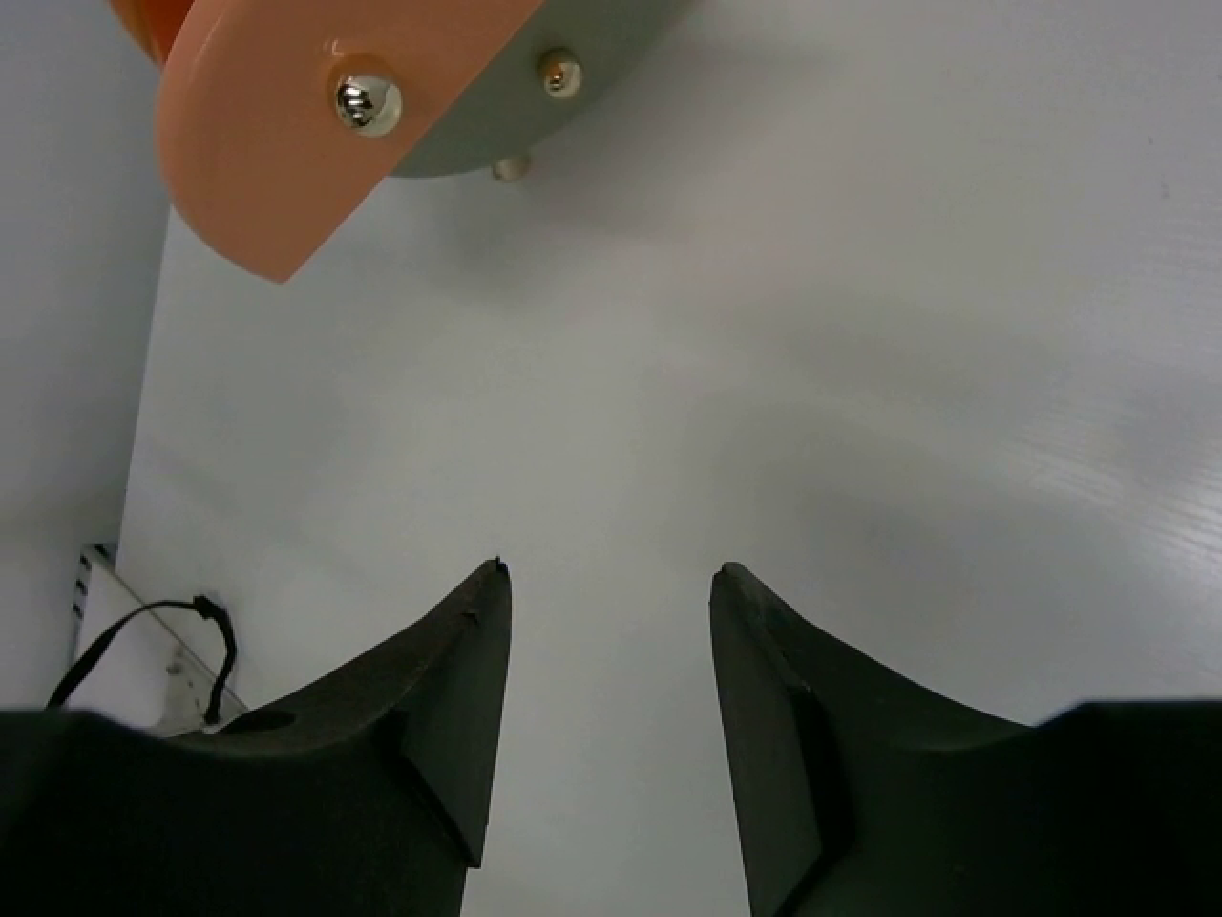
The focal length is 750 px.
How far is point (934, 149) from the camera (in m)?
0.327
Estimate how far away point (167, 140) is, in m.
0.229
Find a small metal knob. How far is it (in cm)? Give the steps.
Position in the image: (367, 100)
Opposite edges: (337, 106), (401, 106)
Size in the image = 401 - 337 = 64 px
Actual size ≈ 1.9 cm
Distance from the camera = focal length · actual size / size in the image = 750 · 1.9 / 64 = 22.3 cm
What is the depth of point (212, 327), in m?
0.677
